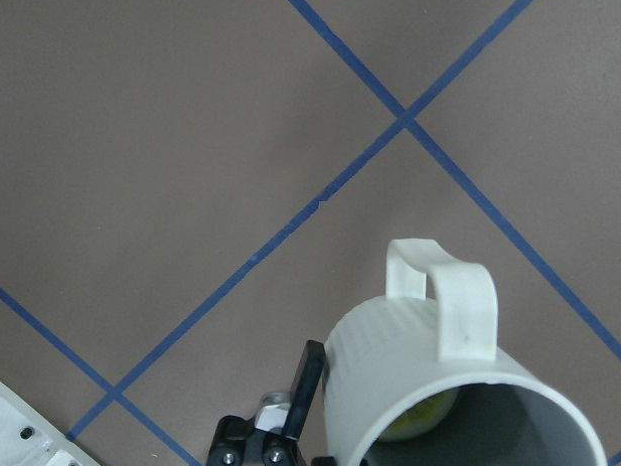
> Say the depth of the spot at column 510, row 223.
41.7 centimeters or so.
> Distance from camera to the spot at column 263, row 147: does it exceed 79 centimeters?
no
> What is the depth value of the spot at column 9, row 247?
About 44.8 centimeters.
> For this image, determine the depth of the spot at column 199, row 163.
Depth: 41.8 centimeters.
